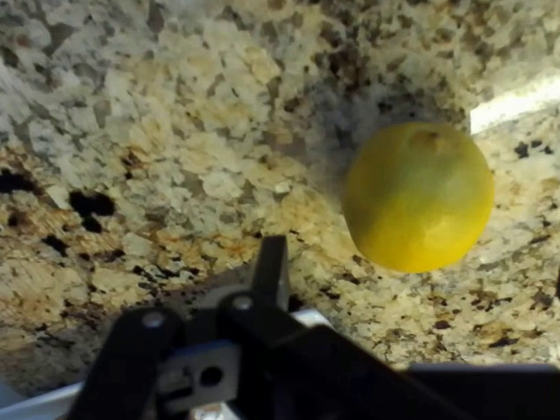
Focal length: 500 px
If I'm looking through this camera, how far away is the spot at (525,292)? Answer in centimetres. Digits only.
25.7
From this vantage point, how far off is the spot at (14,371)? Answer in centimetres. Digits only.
36.8
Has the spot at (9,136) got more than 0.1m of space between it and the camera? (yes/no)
Yes
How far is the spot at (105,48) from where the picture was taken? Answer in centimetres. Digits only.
20.8
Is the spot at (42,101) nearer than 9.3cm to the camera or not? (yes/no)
No
